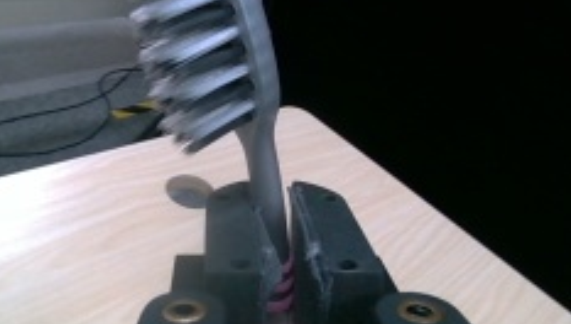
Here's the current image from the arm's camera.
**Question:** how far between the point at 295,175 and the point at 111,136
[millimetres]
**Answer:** ~1214 mm

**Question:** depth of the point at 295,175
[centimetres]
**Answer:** The camera is 59.2 cm from the point at 295,175.

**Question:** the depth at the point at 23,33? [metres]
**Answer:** Roughly 1.745 m from the viewpoint.

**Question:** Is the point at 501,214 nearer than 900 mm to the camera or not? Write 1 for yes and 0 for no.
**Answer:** 0

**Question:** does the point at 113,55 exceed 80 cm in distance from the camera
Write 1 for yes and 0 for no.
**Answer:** 1

